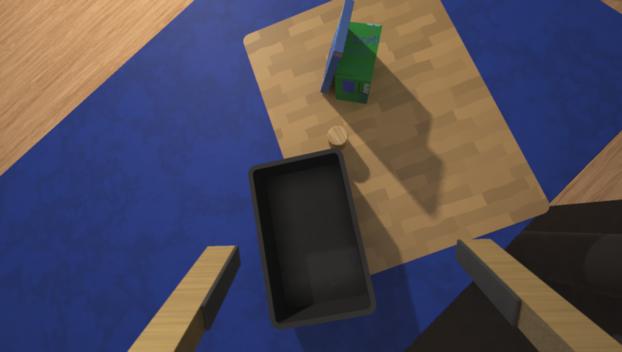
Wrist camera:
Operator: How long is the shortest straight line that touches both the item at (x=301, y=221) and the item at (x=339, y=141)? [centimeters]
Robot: 1.5
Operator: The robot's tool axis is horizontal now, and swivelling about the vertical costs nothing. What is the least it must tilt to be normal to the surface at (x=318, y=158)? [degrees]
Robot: 1
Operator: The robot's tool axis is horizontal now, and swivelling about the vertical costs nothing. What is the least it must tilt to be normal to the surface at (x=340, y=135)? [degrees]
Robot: 90
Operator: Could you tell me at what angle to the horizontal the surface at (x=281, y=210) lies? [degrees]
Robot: 0
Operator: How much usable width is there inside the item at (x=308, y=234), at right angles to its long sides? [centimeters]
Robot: 11.2
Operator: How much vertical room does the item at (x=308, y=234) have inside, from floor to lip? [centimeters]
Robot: 6.5
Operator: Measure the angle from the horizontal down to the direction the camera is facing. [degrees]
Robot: 78
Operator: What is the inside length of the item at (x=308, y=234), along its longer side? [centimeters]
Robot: 18.7
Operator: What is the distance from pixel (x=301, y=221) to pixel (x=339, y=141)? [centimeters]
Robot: 12.6
